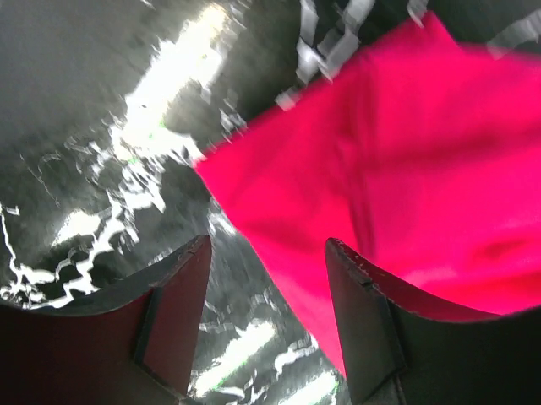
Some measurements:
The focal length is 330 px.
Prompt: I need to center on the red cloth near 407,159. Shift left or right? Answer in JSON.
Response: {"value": "right"}

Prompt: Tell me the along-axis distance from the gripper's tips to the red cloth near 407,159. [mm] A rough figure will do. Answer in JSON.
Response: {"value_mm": 14}

